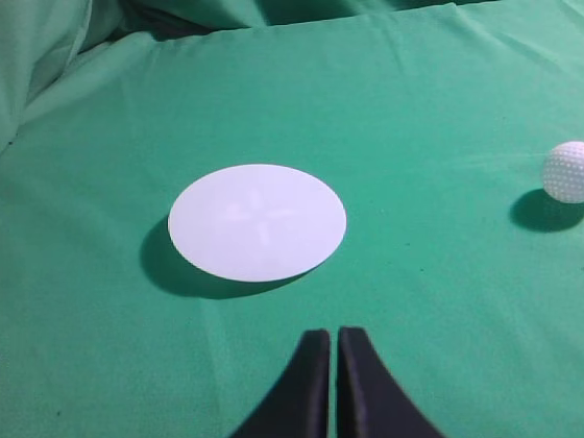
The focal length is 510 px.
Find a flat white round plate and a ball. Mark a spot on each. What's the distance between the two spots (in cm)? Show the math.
Flat white round plate: pixel (257, 222), depth ≈ 34.3 cm
Ball: pixel (574, 170), depth ≈ 31.9 cm
Difference in the image plane ≈ 20.1 cm
Depth difference = 34.3 - 31.9 = 2.4 cm
Distance = √(difference in the image plane² + depth difference²) = √(20.1² + 2.4²) = 20.2 cm
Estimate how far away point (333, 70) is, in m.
0.538
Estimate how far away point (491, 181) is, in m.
0.368
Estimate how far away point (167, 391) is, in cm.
25.8
